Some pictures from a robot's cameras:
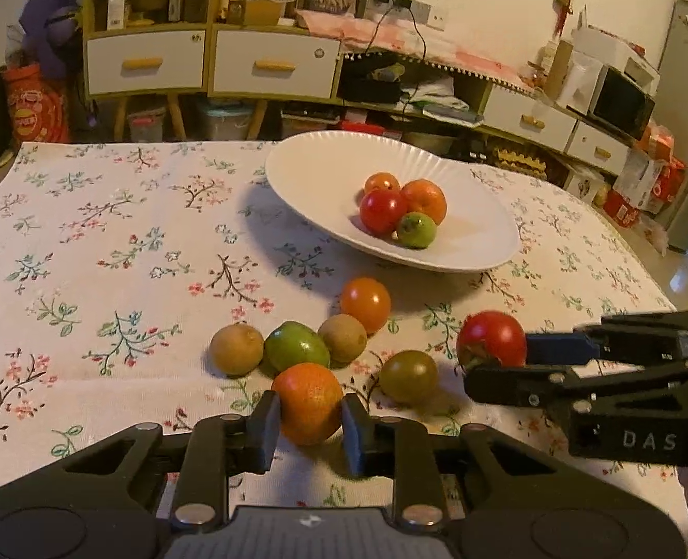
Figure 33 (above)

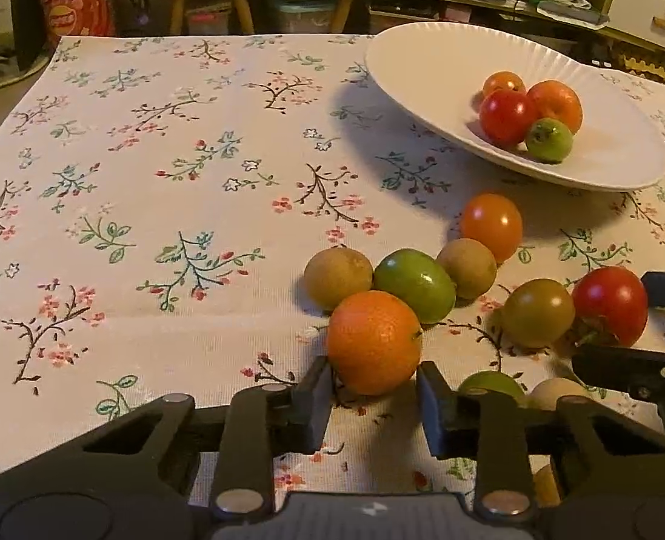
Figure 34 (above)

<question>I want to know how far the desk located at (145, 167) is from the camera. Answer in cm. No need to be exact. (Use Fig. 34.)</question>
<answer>24 centimeters</answer>
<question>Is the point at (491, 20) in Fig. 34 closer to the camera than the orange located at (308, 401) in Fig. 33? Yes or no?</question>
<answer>no</answer>
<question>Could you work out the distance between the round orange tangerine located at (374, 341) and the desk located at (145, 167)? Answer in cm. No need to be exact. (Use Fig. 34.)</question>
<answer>17 centimeters</answer>
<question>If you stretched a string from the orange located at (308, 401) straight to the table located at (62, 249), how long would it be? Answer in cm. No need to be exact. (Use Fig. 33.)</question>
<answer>22 centimeters</answer>
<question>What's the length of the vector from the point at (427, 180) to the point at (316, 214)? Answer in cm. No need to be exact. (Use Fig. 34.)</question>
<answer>7 centimeters</answer>
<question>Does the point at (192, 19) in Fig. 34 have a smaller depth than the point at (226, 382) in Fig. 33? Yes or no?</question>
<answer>no</answer>
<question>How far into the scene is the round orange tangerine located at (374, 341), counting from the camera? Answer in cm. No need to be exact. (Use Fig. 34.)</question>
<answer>14 centimeters</answer>
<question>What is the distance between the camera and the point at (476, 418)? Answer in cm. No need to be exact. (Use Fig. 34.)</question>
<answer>10 centimeters</answer>
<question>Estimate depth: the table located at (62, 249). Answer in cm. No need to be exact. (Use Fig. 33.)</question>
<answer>22 centimeters</answer>
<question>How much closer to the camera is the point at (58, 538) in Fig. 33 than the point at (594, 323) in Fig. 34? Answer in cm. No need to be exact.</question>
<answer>12 centimeters</answer>
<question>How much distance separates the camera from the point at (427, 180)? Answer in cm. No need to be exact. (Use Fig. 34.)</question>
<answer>24 centimeters</answer>
